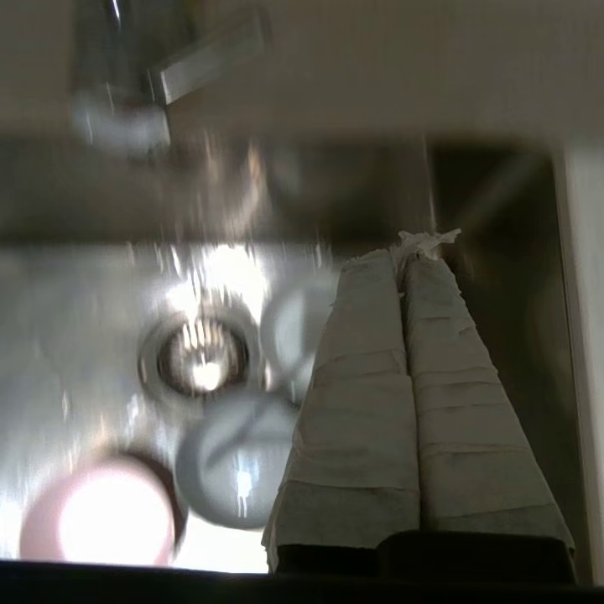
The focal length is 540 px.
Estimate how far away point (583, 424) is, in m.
0.315
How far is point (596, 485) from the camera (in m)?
0.308
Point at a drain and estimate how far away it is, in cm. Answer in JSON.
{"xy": [198, 360], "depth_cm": 50.1}
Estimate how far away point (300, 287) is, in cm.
51.9
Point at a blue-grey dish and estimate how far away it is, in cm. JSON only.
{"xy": [232, 460], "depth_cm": 48.3}
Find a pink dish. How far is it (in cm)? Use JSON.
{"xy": [97, 517], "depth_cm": 46.5}
